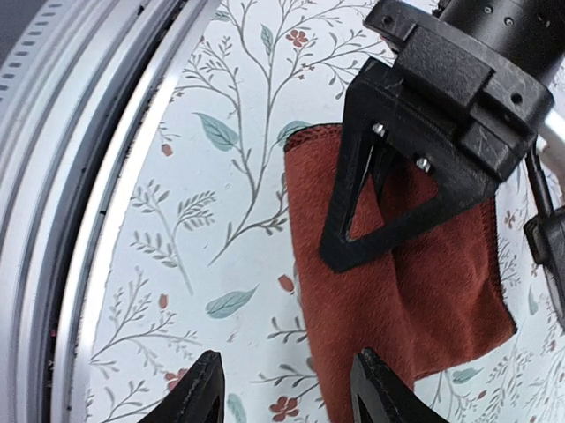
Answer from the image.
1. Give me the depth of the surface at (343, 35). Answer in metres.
0.199 metres.
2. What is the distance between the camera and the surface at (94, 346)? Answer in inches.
5.6 inches.
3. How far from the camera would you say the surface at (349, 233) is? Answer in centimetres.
13.0 centimetres.
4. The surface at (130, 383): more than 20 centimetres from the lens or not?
No.
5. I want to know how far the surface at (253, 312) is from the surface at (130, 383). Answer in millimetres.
89 millimetres.
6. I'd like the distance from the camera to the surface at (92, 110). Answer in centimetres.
16.4 centimetres.
